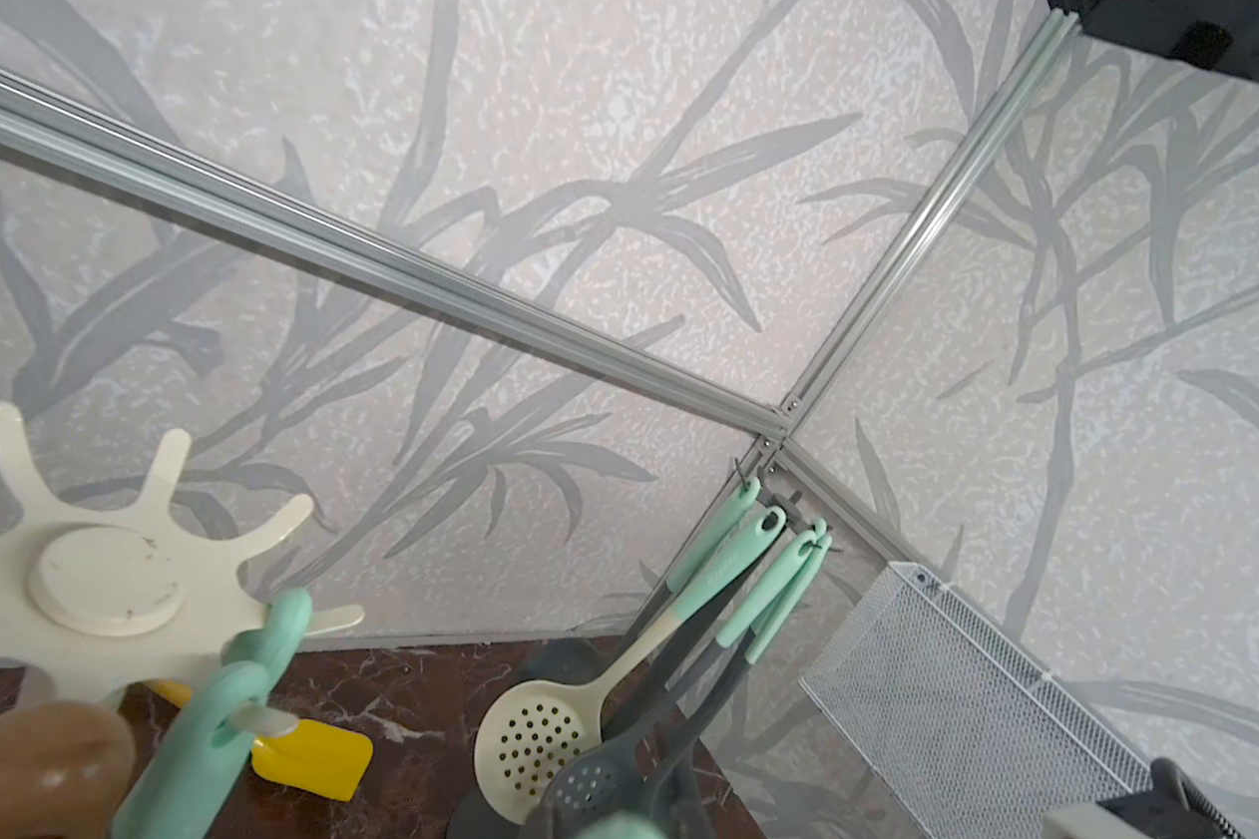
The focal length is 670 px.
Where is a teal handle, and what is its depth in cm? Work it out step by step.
Pixel: (740, 500)
Edges: (668, 586), (758, 480)
Span in the image = √((758 − 668)² + (586 − 480)²) = 139 px
True span ≈ 11.0 cm
Distance = focal length × true span ÷ span in the image = 670 × 11.0 ÷ 139 = 53.0 cm
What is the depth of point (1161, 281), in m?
0.71
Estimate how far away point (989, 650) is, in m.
0.74
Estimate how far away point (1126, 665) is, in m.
0.69
